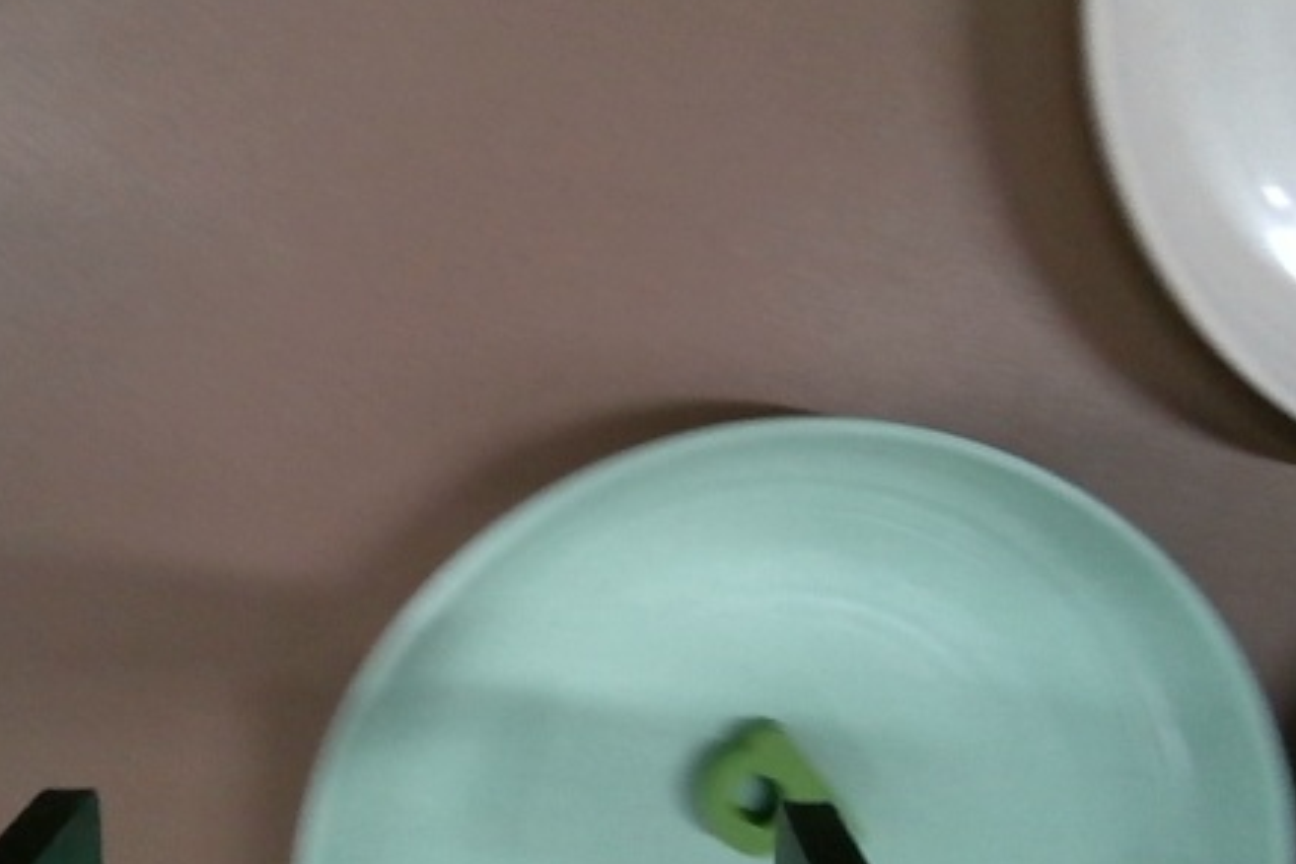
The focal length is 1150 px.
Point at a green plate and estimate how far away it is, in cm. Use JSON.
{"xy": [1031, 717], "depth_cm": 24.1}
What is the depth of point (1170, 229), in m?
0.222
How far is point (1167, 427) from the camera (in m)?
0.243
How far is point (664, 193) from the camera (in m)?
0.233
